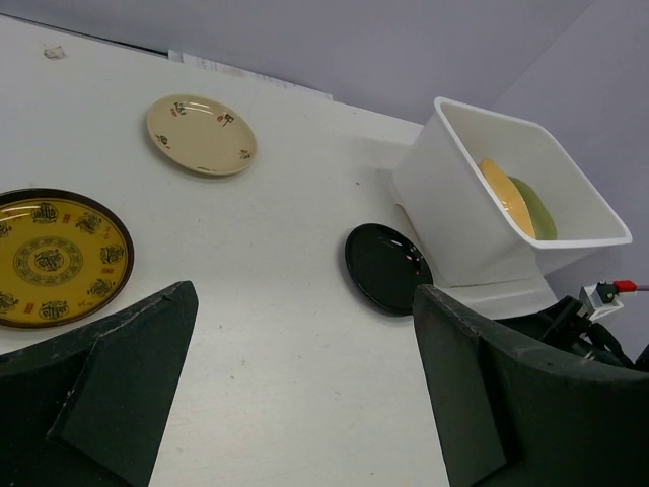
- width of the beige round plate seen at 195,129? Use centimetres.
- I'd put it at 15.1 cm.
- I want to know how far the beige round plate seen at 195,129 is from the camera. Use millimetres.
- Estimated at 560 mm.
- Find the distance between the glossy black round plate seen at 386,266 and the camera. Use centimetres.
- I'd say 58.0 cm.
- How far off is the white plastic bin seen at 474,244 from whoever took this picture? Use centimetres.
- About 54.9 cm from the camera.
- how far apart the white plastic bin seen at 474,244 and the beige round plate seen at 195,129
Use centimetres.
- I get 42.2 cm.
